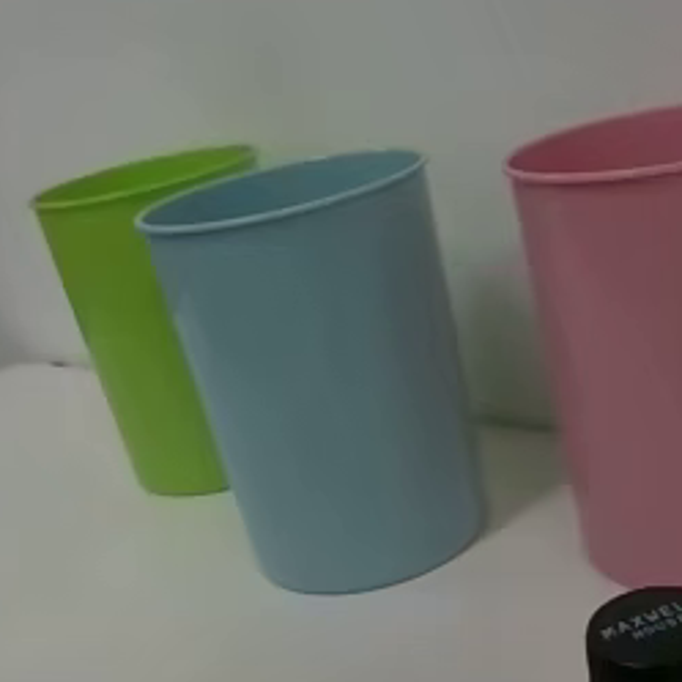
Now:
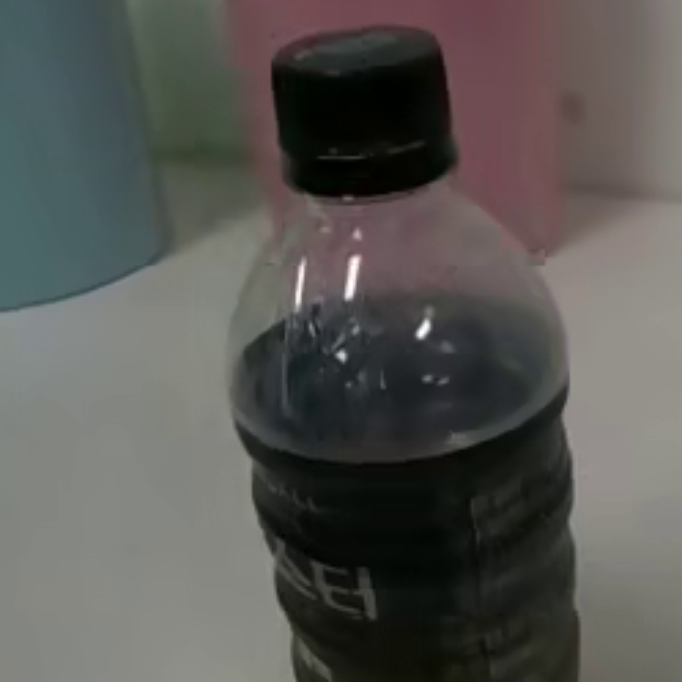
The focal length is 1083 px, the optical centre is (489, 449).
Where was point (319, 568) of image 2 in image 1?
out of view
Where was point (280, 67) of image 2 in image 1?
[592, 648]
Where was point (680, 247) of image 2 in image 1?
out of view
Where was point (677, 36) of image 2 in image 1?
out of view
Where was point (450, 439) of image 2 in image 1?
out of view
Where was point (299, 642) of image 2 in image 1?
out of view
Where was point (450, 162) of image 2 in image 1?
out of view
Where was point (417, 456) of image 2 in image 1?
out of view
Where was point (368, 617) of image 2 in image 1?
out of view
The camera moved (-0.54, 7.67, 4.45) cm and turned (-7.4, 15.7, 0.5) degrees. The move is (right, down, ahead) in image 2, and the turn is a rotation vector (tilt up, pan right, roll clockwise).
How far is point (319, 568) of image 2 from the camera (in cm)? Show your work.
In image 1: out of view, so can't triangulate
Depth by eye ≈ 21.3 cm
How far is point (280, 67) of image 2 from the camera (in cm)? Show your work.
In image 1: (592, 648)
Lens distortion: small
Corrected for the turn = (592, 648) rotated by (7.4, -15.7, -0.5) degrees = (294, 507)
Parallax in y = 507 − 67 = 440 px
Pixels from centre = 507 − 449 = 58 px
Depth = (focal length × move down − pixels from centre × move ahead) ÷ parallax = (1083 × 7.67 − 58 × 4.45) ÷ 440 = (8306.61 − 258.1) ÷ 440 = 8048.51 ÷ 440 = 18.3 cm
